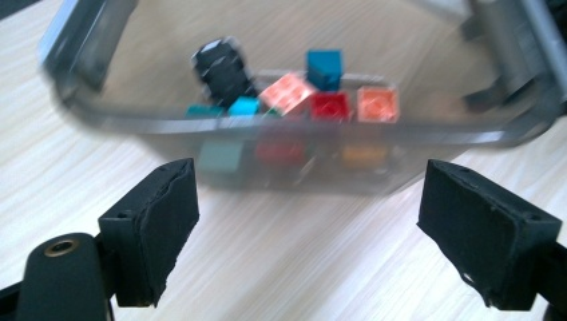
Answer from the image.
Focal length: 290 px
**Question:** How far does the camera sit from point x=371, y=171 (centimetres)?
**Answer:** 19.4 cm

**Question:** Figure out the depth difference between point x=395, y=63 and the closer point x=129, y=284
Measure in centimetres.
**Answer:** 23.7 cm

**Question:** Range to point x=326, y=157 (centimetres)?
**Answer:** 17.4 cm

**Question:** Could you estimate how far point x=550, y=43 is from the camera (centimetres)?
**Answer:** 14.4 cm

**Question:** Roughly how far is point x=326, y=157 from point x=39, y=99 in the actual scene (centimetres)?
**Answer:** 30.8 cm

